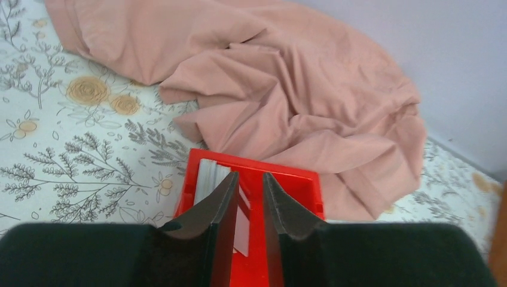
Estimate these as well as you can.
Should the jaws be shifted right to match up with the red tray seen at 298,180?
yes

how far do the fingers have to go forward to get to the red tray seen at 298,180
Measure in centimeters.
about 4.4 cm

